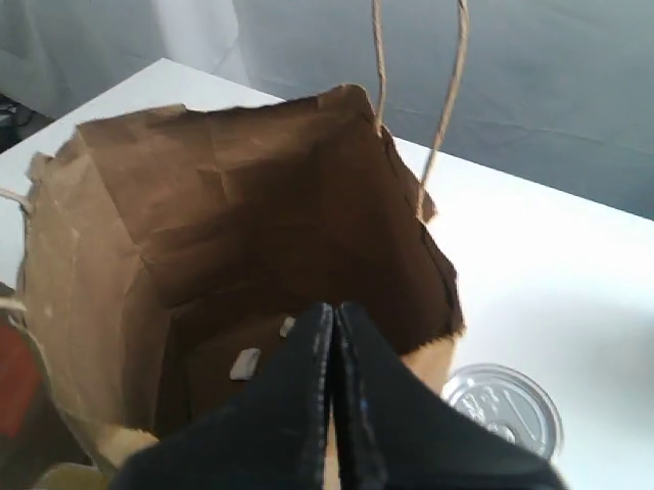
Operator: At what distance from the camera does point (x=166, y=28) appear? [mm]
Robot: 1040 mm
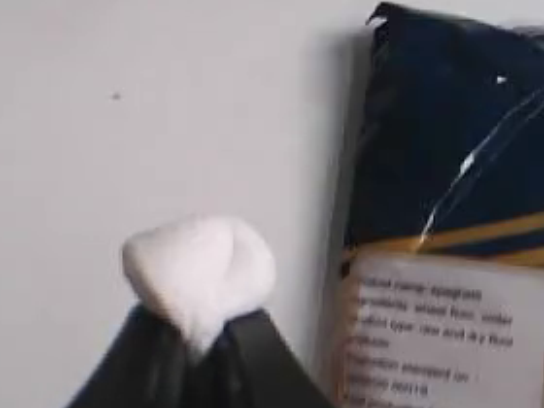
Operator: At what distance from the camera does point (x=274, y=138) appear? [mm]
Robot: 253 mm
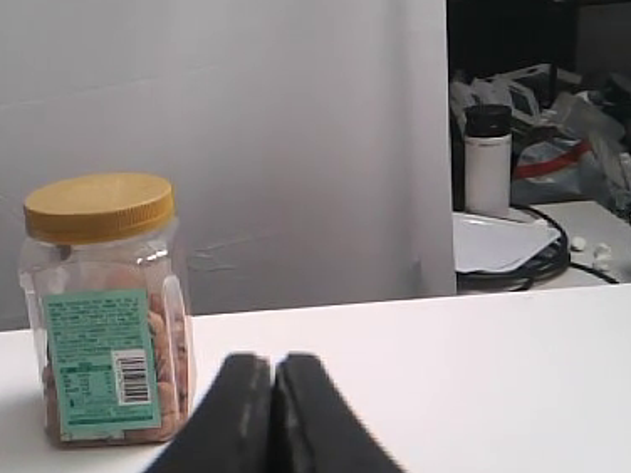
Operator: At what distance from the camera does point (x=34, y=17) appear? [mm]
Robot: 882 mm
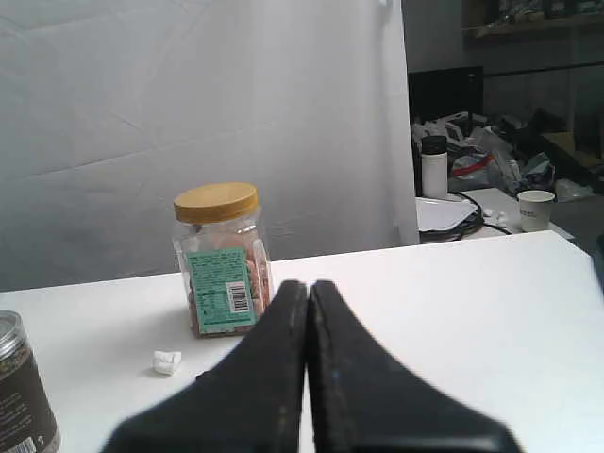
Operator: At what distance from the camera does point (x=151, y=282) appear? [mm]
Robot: 707 mm
